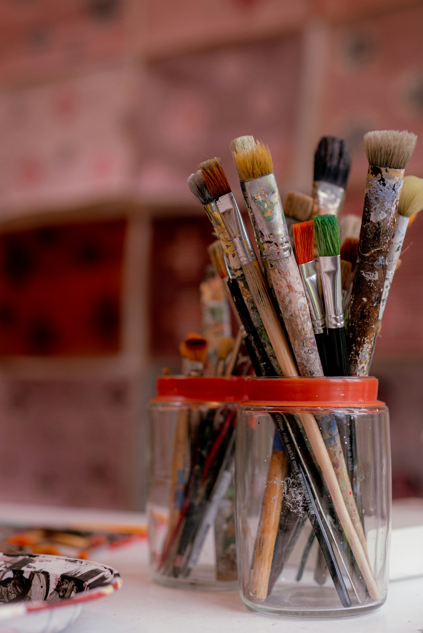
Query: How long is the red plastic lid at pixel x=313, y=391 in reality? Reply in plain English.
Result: A ruler laid along the red plastic lid at pixel x=313, y=391 would read about 7.1 centimeters.
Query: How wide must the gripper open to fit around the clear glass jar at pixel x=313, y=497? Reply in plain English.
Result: A gripper closing on the clear glass jar at pixel x=313, y=497 needs an opening of about 8.5 centimeters.
